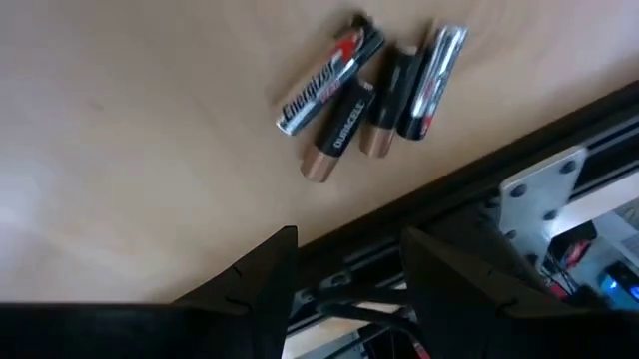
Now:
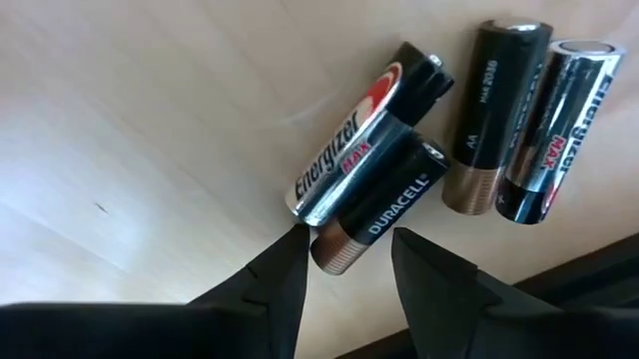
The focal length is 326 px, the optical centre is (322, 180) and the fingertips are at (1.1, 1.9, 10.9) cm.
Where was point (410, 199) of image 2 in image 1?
[355, 119]
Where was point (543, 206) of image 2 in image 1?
[423, 128]
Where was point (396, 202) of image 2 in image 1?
[347, 122]
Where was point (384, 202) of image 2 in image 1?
[340, 122]
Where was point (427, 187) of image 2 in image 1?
[363, 110]
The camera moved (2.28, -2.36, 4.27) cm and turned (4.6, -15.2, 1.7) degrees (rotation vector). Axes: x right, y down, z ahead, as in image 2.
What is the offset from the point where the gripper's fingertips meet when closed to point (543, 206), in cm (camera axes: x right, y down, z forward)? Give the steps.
Same point in image 1: (423, 128)
Lens distortion: small
Corrected for the turn = (423, 128) rotated by (-4.6, 15.2, -1.7) degrees = (526, 145)
Disparity in y = 145 - 206 = -61 px
Pixels from centre = 145 - 180 = -35 px
Depth = (focal length * move down - pixels from centre * move ahead) / disparity = (326 * (-2.36) - (-35) * 4.27) / (-61) = (-769.36 - (-149.45)) / (-61) = -619.91 / (-61) = 10.2 cm
Right of the camera = (x - centre x) * depth / focal length = (543 - 322) * 10.2 / 326 = 6.9 cm
Down from the camera = (y - centre y) * depth / focal length = (206 - 180) * 10.2 / 326 = 0.8 cm
From the fingertips = (right, down, depth) - fingertips = (6.9, 0.8, 10.2) - (1.1, 1.9, 10.9) = (5.8, -1.1, -0.7) cm
Would the fingertips close on that exact spot? no
